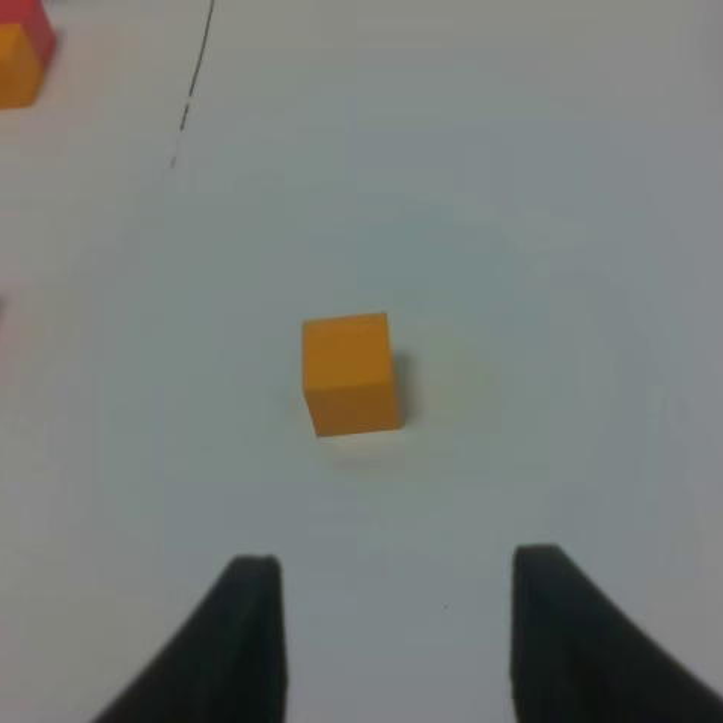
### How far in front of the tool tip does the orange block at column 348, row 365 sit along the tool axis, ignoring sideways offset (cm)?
Still 26.5cm.

